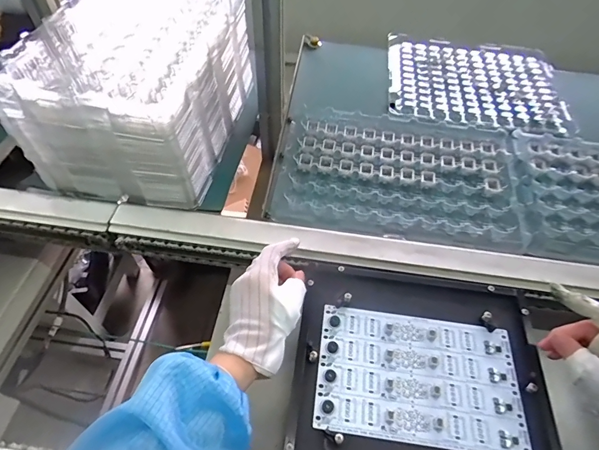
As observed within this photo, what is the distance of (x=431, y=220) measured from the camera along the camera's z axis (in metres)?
0.50

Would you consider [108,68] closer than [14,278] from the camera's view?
Yes

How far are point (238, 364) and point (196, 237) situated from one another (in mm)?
192

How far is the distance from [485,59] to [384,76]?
23.0 centimetres

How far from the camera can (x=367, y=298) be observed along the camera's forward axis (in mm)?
440

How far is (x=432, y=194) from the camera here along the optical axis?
1.728 ft

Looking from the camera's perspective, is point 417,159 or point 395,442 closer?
point 395,442

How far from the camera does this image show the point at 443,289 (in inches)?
17.63

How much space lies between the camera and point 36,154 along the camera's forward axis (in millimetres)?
474

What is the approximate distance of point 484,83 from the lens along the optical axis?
67.5cm

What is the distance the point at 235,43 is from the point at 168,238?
329mm

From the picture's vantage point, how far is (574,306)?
1.229 feet

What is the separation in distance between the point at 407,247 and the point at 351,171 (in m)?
0.14

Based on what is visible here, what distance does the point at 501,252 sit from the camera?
1.569 ft

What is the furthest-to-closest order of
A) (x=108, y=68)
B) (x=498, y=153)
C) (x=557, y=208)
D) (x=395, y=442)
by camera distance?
(x=498, y=153)
(x=557, y=208)
(x=108, y=68)
(x=395, y=442)

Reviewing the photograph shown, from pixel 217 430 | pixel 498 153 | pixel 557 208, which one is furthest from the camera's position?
pixel 498 153

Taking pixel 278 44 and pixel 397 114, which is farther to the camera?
pixel 397 114

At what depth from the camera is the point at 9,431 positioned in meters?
0.59

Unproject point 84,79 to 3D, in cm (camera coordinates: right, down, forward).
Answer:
(-25.1, -17.0, 43.4)

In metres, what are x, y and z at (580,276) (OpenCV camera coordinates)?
(0.357, 0.065, 0.471)

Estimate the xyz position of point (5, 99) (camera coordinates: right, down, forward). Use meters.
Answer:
(-0.320, -0.136, 0.404)

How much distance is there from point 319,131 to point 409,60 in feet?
0.90

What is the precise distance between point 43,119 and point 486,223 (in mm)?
556
